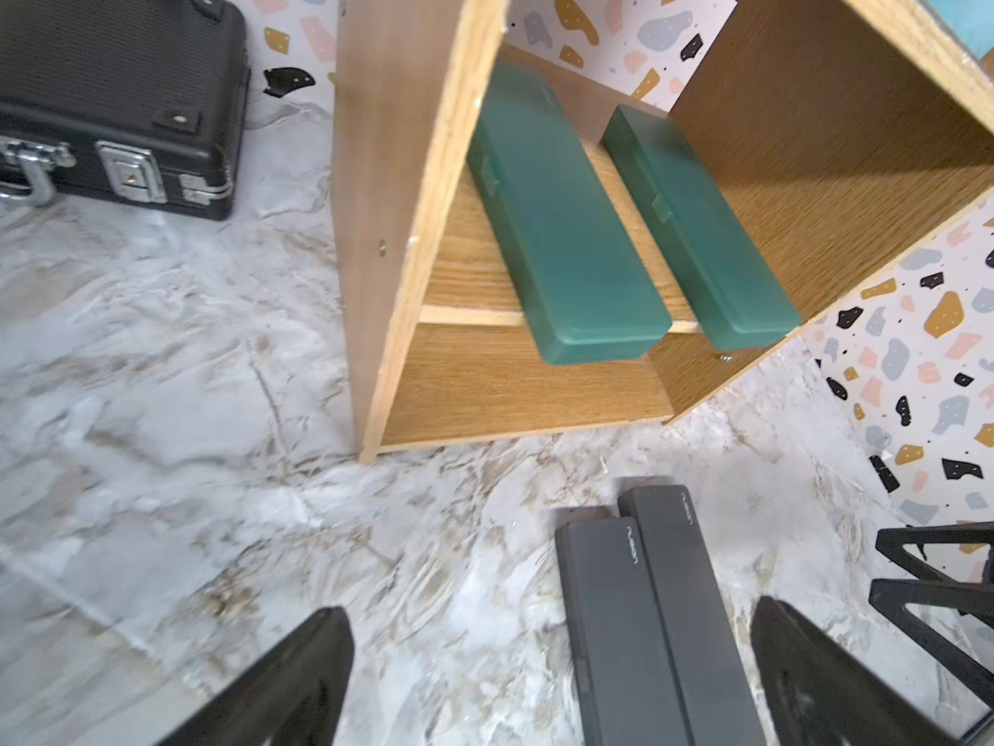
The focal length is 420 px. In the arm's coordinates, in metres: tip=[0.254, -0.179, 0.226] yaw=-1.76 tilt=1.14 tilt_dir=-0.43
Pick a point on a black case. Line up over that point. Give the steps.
Black case: pixel (102, 86)
Where the gripper would land: (390, 674)
Error right in the picture ≈ -0.262 m
Error up in the picture ≈ 0.307 m
Picture right, in the arm's axes = (cos(yaw), sin(yaw)) = (cos(-1.76), sin(-1.76)) = (-0.188, -0.982)
Picture up, in the arm's axes = (-sin(yaw), cos(yaw)) = (0.982, -0.188)
Move = error right · picture right + error up · picture up = -0.262 · (-0.188, -0.982) + 0.307 · (0.982, -0.188) = (0.351, 0.200) m
New position = tip + move = (0.254, -0.179) + (0.351, 0.200) = (0.605, 0.021) m
Length of the move = √(0.351² + 0.200²) = 0.404 m
Lined up before moving (within 0.02 m)? 0.404 ≥ 0.02, so no
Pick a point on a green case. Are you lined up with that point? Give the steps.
Green case: pixel (743, 309)
Where the gripper would land: (390, 674)
Error right in the picture ≈ 0.139 m
Error up in the picture ≈ 0.168 m
Picture right, in the arm's axes = (cos(yaw), sin(yaw)) = (cos(-1.76), sin(-1.76)) = (-0.188, -0.982)
Picture up, in the arm's axes = (-sin(yaw), cos(yaw)) = (0.982, -0.188)
Move = error right · picture right + error up · picture up = 0.139 · (-0.188, -0.982) + 0.168 · (0.982, -0.188) = (0.139, -0.168) m
New position = tip + move = (0.254, -0.179) + (0.139, -0.168) = (0.393, -0.347) m
Length of the move = √(0.139² + (-0.168)²) = 0.218 m
Lined up (within 0.02 m)? 0.218 ≥ 0.02, so no
